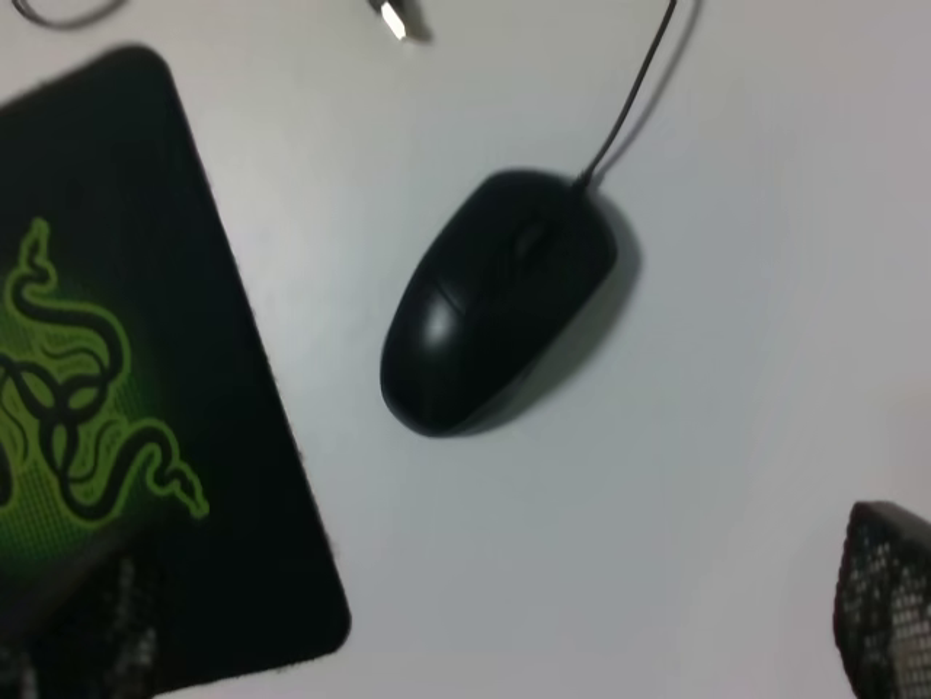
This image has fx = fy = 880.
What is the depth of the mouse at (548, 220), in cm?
32.4
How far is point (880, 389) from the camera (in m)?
0.32
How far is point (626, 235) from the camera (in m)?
0.34
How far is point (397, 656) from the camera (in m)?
0.37
